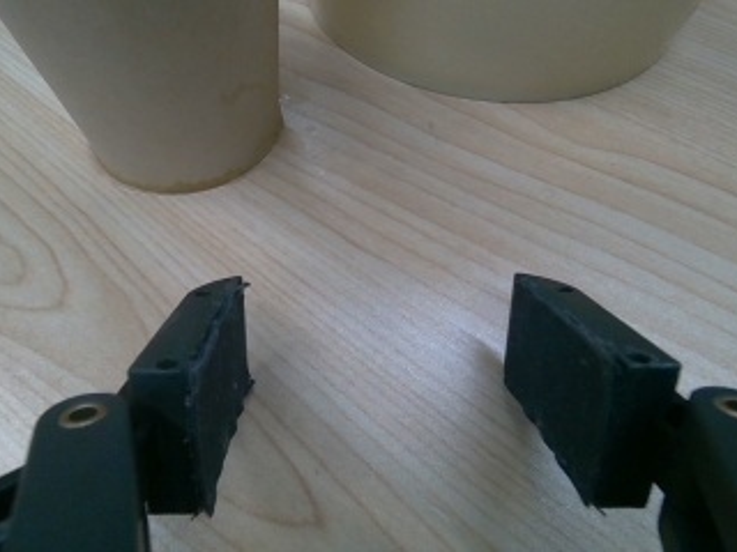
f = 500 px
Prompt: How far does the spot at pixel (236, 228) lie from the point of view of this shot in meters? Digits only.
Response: 0.126

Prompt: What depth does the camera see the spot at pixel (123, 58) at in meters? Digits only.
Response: 0.096

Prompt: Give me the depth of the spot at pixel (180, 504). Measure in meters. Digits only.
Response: 0.062

